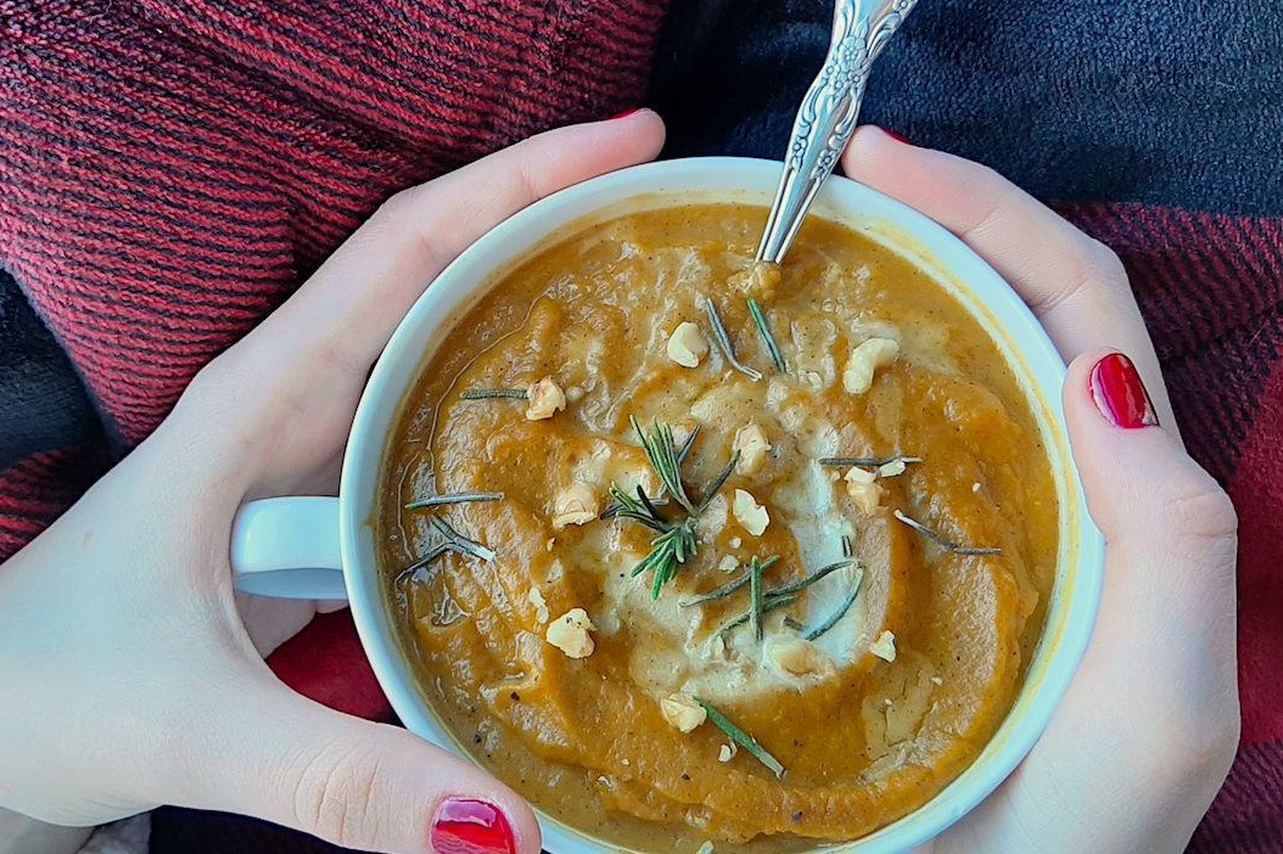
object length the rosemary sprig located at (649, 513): 2.7 centimetres.
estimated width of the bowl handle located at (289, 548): 1.7 centimetres.
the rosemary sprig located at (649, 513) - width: 1.5 centimetres.
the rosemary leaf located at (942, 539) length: 1.8 centimetres.
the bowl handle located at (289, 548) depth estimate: 26.9 centimetres.
